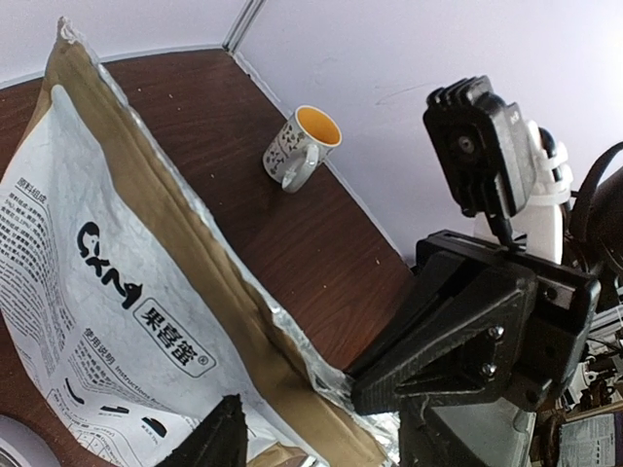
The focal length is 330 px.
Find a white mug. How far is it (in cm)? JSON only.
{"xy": [302, 155], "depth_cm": 48.2}
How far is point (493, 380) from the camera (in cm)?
13.0
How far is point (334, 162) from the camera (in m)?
0.694
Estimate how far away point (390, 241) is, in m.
0.707
